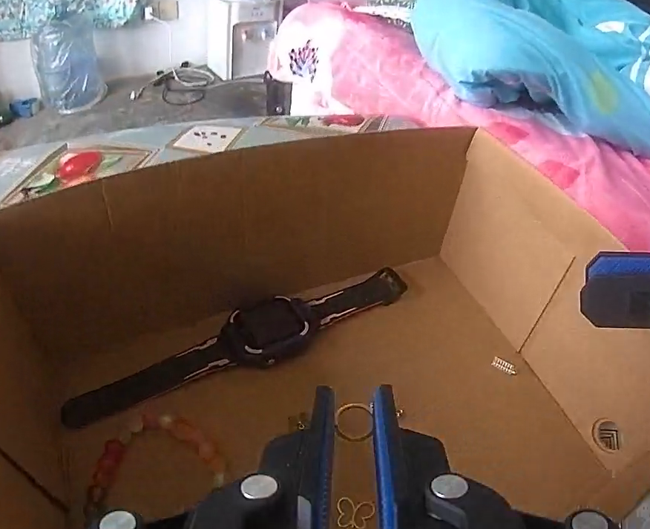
sensor-to-spot at 407,335 distance (mm) ... 288
farther from viewpoint the spot at 85,491 vs the spot at 185,310 ... spot at 185,310
depth of the spot at 508,19 (mm) ... 428
lens-to-spot at 432,102 distance (mm) ... 536
the spot at 162,49 depth (from camera) (mm) ... 1816
the spot at 587,436 distance from viewpoint (mm) ... 231
